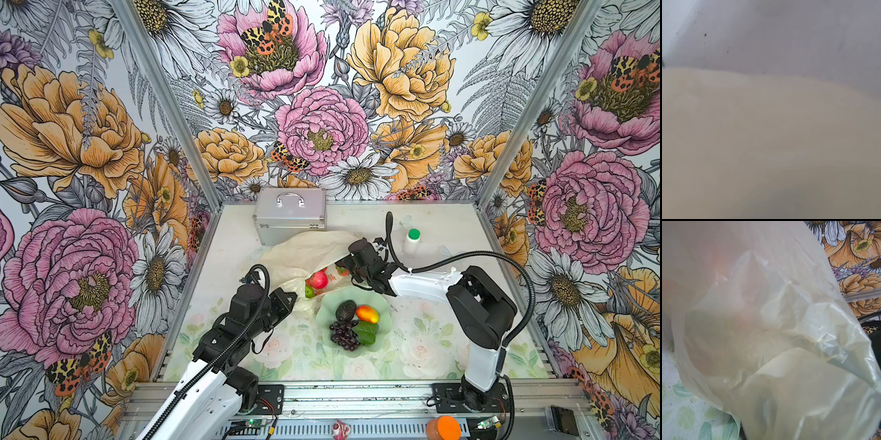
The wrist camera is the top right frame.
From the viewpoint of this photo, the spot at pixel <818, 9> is 18 cm away.
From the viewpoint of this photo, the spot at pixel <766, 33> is 20 cm away.
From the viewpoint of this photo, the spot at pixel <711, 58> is 23 cm away.
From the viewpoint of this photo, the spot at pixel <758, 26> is 20 cm away.
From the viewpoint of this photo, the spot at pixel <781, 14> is 19 cm away.
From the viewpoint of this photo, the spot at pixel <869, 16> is 16 cm away.
